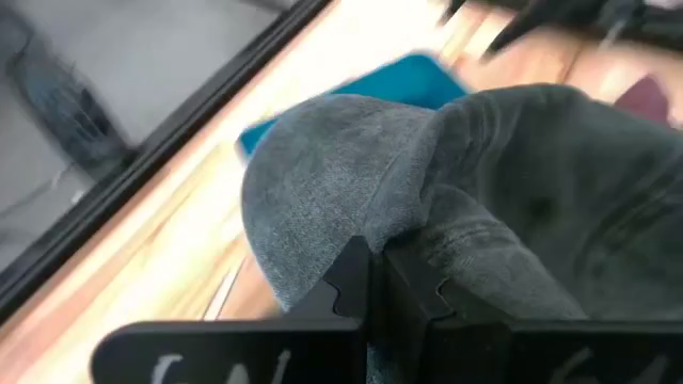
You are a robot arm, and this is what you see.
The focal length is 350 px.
Prompt: More than 23 centimetres between the camera and the surface at (517, 162)? Reply YES or NO.
Response: NO

Prompt: Depth estimate for the surface at (63, 326), please.
Response: 36.7 centimetres

Prompt: Depth reading at the surface at (260, 43)?
Response: 53.5 centimetres

Prompt: Am I right that the surface at (565, 262) is closer to the camera than the surface at (47, 54), or not? Reply YES or NO.
Response: YES

Prompt: What's the as-the-crow-flies distance from the surface at (565, 262) to the surface at (200, 61)?
Response: 212.1 centimetres

Prompt: I need to know: is the surface at (200, 61) over 100 centimetres from the camera? Reply YES or NO.
Response: YES

Prompt: Compute the norm of the vector from the surface at (517, 162) to the surface at (140, 17).
Response: 271.5 centimetres

